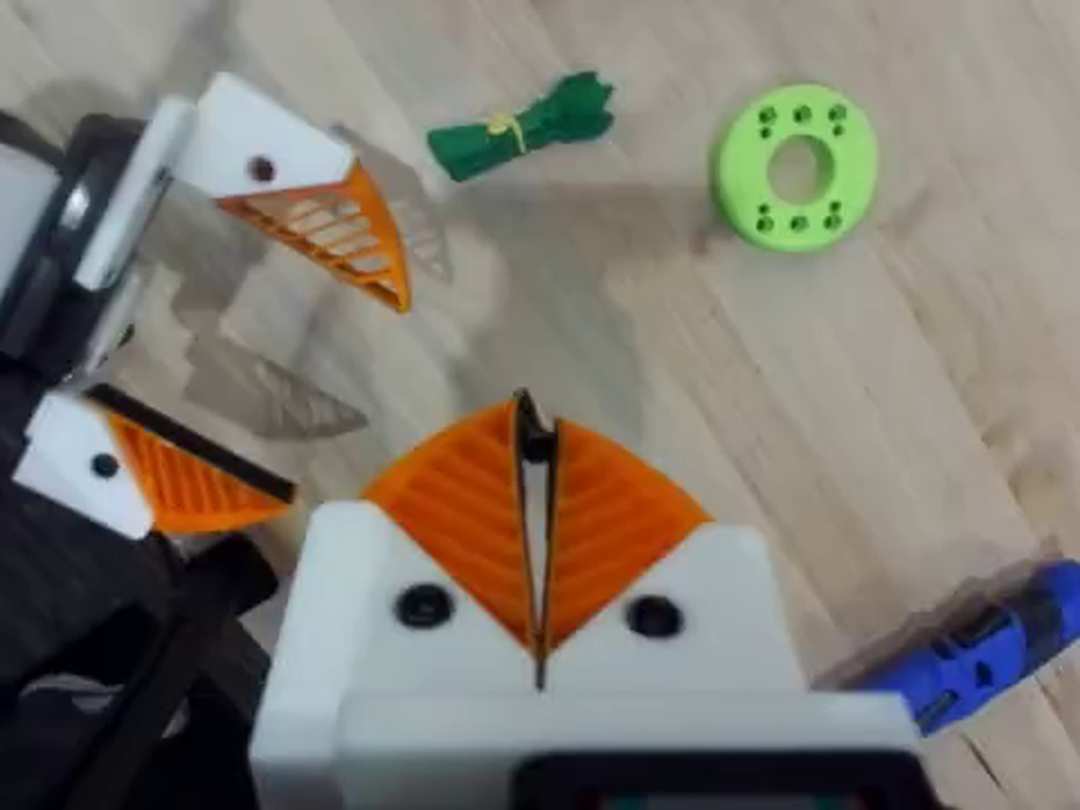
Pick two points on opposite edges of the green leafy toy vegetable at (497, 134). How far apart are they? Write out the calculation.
Physical size ≈ 9.7 cm
Edge pixels: (433, 156), (610, 97)
Size in pixels = sqrt((610 - 433)^2 + (156 - 97)^2) = 187 px
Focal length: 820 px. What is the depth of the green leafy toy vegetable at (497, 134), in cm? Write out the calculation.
Distance = focal length * physical size / size in pixels = 820 * 9.7 / 187 = 42.5 cm
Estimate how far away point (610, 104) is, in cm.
45.5
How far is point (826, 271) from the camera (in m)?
0.482
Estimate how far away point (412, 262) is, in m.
0.471
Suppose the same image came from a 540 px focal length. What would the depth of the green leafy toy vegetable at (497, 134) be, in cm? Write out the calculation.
Distance = focal length * physical size / size in pixels = 540 * 9.7 / 187 = 28.0 cm
